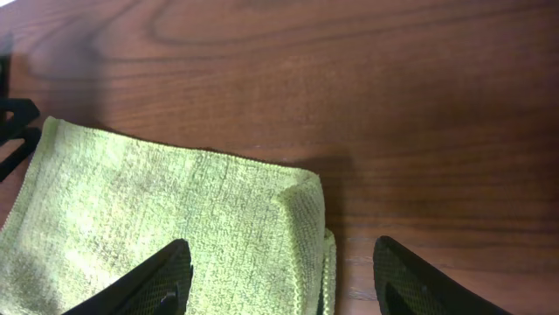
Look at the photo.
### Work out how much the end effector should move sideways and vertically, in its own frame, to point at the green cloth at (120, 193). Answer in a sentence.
The gripper should go 122 mm to the left and 46 mm down.

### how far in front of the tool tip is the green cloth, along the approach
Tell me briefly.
Still 115 mm.

